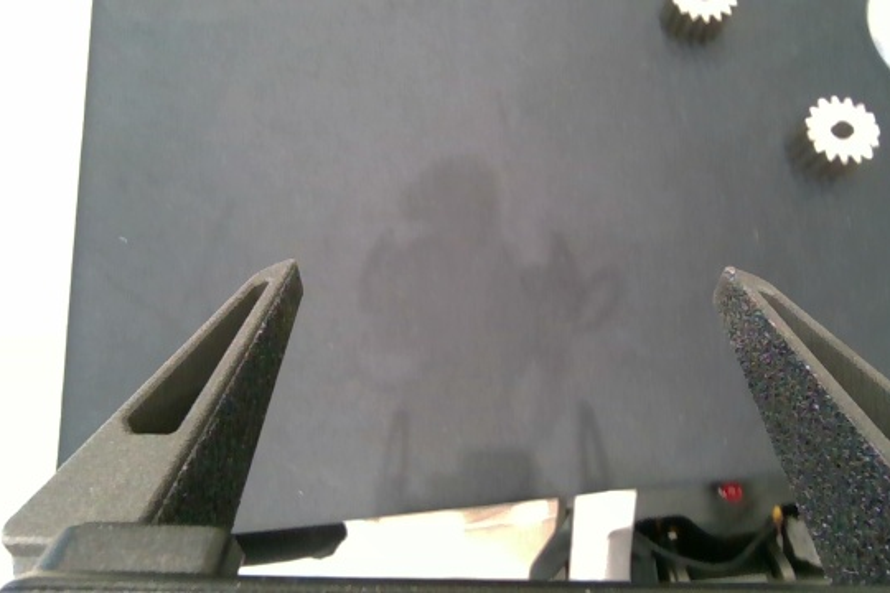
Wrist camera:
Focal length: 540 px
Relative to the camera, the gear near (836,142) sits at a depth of 32 cm.
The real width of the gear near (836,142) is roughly 4 cm.
